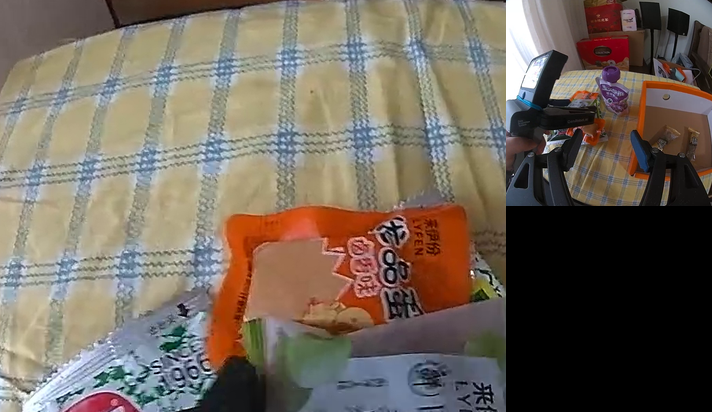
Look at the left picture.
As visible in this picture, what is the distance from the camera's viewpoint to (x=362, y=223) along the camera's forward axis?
146 mm

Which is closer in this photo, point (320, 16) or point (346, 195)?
point (346, 195)

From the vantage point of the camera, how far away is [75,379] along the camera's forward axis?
14.6 cm

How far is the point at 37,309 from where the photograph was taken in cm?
17.3

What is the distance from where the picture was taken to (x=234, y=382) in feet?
0.332

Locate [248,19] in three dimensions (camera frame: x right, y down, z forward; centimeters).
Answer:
(-0.6, -9.1, 22.8)

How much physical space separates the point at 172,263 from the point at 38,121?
11.7 centimetres

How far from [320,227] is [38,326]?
11.3 centimetres

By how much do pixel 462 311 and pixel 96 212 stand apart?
141mm

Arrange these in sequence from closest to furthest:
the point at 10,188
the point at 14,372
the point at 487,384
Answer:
the point at 487,384, the point at 14,372, the point at 10,188

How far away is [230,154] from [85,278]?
7.2 cm

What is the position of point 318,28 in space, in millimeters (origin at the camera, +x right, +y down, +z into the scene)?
(26, -82, 215)

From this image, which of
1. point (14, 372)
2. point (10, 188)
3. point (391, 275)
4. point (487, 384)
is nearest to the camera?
point (487, 384)

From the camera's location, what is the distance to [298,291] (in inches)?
5.40

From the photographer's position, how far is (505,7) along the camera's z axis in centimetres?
21.0

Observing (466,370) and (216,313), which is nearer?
(466,370)

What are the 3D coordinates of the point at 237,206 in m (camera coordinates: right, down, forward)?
(-0.006, 0.000, 0.175)

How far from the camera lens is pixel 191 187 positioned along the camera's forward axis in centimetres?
18.4

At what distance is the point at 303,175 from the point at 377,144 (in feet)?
0.100

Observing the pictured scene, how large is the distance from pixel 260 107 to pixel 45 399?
0.137 m

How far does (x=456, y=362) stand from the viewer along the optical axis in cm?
10.3

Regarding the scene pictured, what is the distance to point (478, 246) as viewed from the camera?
150 millimetres

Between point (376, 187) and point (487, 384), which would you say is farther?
point (376, 187)
